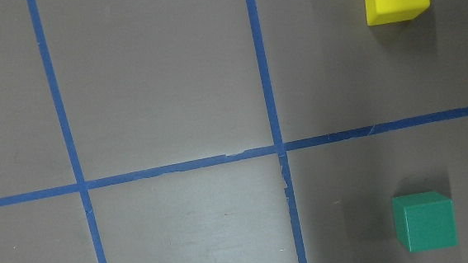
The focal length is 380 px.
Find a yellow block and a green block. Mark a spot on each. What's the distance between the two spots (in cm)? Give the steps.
Yellow block: pixel (391, 1), depth ≈ 35.5 cm
Green block: pixel (424, 215), depth ≈ 38.7 cm
Gap in the image plane ≈ 20.7 cm
Depth gap = 38.7 - 35.5 = 3.2 cm
Total distance = √(gap in the image plane² + depth gap²) = √(20.7² + 3.2²) = 20.9 cm
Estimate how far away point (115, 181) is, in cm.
44.9
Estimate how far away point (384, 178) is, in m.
0.43
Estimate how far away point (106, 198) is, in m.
0.45
